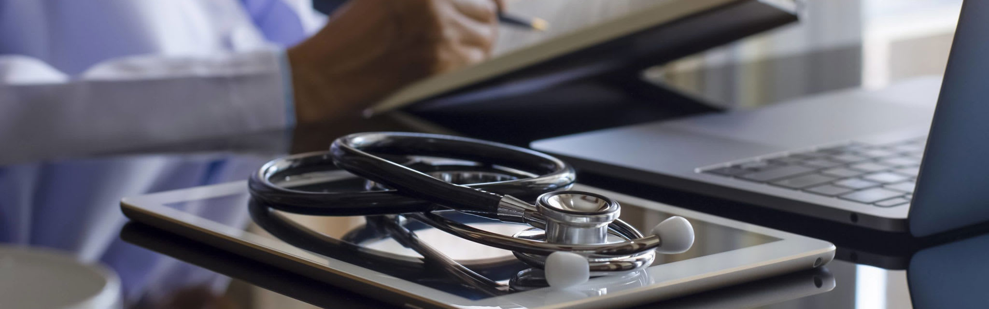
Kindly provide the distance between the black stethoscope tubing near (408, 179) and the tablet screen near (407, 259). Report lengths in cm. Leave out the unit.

3.0

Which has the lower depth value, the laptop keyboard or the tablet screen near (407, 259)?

tablet screen

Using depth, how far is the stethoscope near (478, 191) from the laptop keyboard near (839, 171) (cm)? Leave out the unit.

22.0

